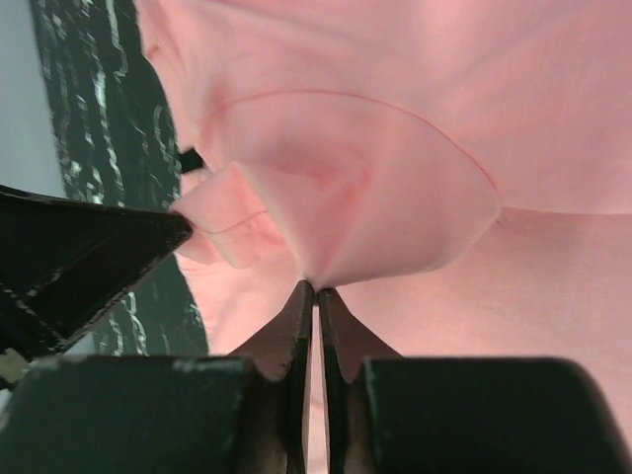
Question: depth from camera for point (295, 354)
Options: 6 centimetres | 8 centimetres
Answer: 8 centimetres

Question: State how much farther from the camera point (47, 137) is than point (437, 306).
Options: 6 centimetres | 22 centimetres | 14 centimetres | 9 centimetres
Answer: 22 centimetres

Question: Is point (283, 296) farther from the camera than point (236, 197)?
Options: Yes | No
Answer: Yes

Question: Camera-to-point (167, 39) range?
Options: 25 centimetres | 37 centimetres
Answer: 25 centimetres

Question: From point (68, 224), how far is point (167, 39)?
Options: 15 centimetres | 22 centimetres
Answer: 15 centimetres

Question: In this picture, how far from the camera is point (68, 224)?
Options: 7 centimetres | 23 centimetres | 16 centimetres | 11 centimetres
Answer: 16 centimetres

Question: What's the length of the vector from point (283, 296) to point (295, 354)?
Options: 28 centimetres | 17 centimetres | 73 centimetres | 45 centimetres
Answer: 17 centimetres

